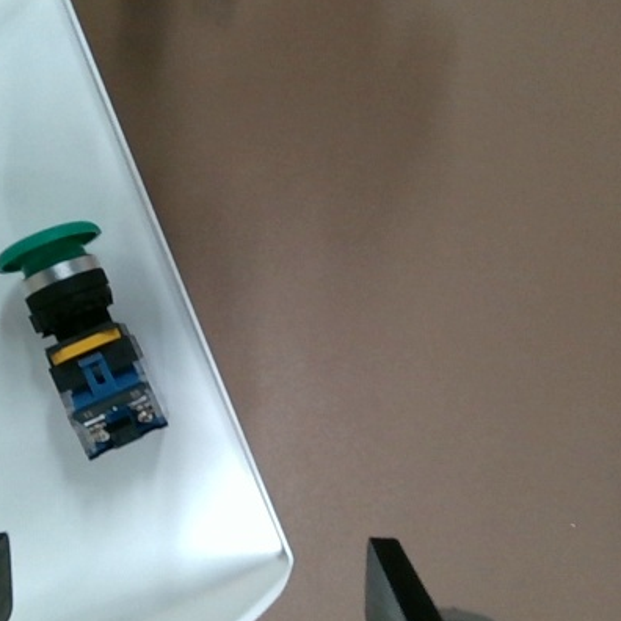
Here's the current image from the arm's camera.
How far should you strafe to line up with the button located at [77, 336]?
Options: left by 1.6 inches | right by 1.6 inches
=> left by 1.6 inches
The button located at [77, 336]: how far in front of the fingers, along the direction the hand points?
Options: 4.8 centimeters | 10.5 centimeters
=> 4.8 centimeters
